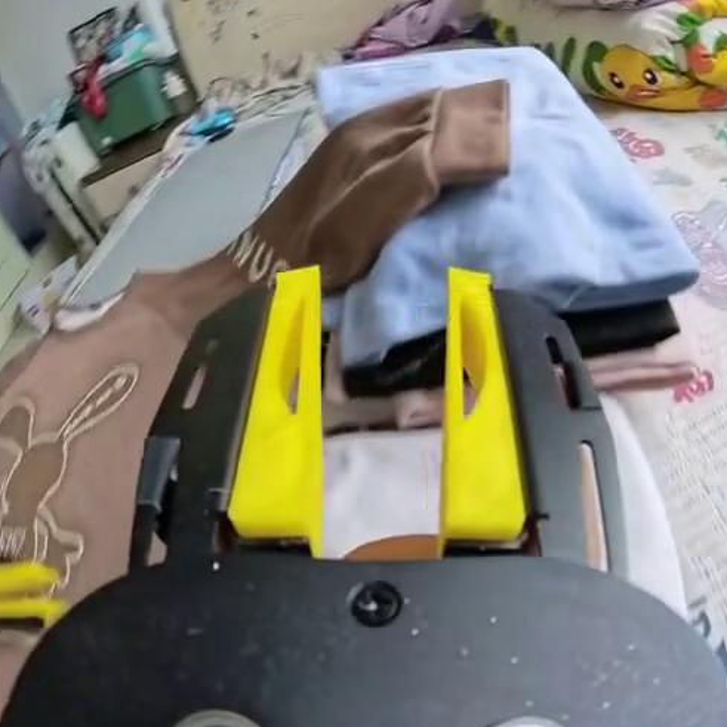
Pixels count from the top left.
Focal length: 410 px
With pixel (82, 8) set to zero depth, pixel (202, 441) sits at -1.378 metres.
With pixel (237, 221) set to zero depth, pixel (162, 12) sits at 0.698 metres.
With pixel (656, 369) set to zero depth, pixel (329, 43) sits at 1.360 metres.
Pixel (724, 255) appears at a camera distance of 0.402 metres.
